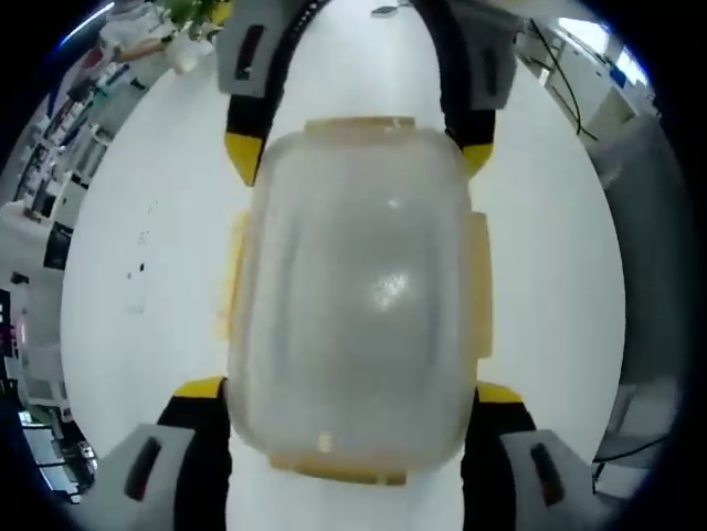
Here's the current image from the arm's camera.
please estimate depth for the point at (513,287)
Answer: 14.9 centimetres
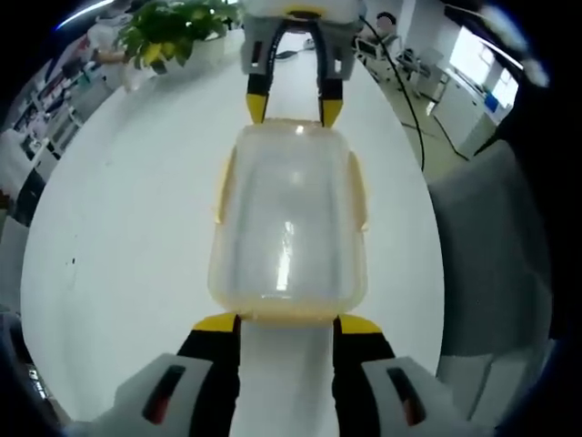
please estimate depth for the point at (198,145)
Answer: 26.4 centimetres
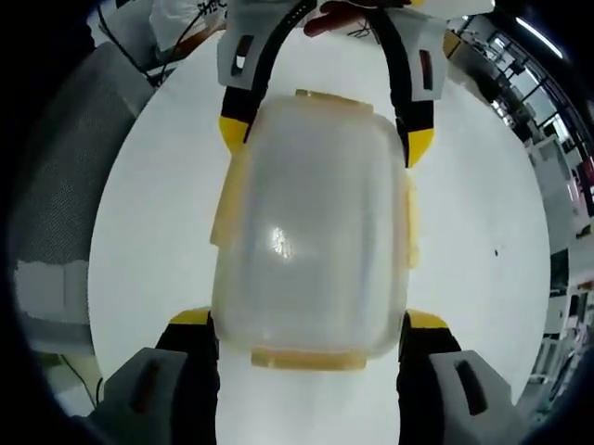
please estimate depth for the point at (258,252)
Answer: 11.0 centimetres
